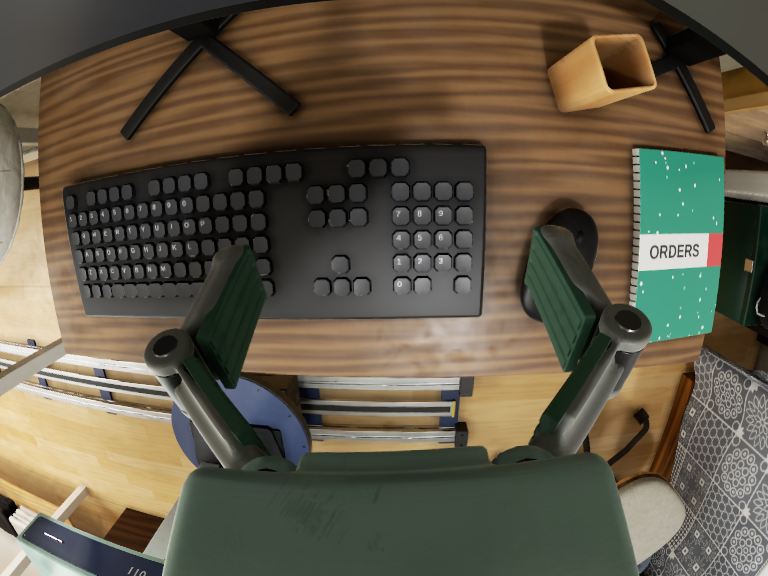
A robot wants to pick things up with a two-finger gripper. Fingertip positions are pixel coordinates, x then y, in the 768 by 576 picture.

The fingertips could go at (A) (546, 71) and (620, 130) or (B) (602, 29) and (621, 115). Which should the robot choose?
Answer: B

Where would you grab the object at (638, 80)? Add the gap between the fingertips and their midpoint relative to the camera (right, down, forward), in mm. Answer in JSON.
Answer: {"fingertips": [[567, 34], [641, 108]], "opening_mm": 84, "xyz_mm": [174, -170, 243]}

